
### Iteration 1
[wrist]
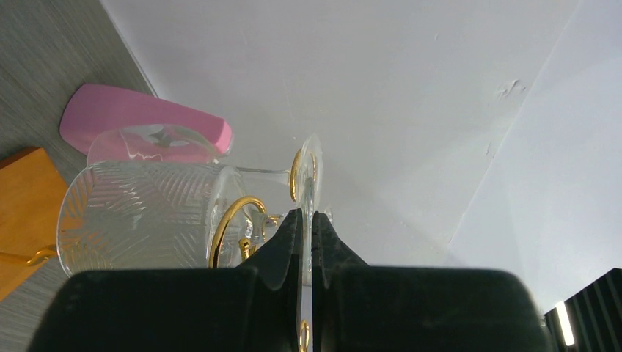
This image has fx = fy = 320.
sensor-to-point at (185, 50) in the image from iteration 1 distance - 48.8 cm.
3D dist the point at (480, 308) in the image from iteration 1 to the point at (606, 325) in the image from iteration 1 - 309.0 cm.

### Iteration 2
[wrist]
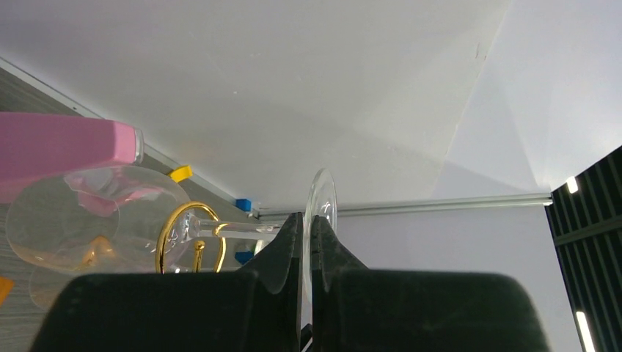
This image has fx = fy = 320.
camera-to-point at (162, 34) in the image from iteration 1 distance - 47.0 cm.
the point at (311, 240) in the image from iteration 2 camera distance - 10.2 cm.
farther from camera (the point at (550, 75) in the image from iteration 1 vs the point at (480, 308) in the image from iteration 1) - The point at (550, 75) in the image from iteration 1.
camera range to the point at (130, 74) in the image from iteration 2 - 42.7 cm.
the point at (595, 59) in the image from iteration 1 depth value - 38.5 cm.
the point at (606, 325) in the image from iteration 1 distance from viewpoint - 215.6 cm.
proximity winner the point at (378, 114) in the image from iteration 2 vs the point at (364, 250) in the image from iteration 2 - The point at (378, 114) in the image from iteration 2.
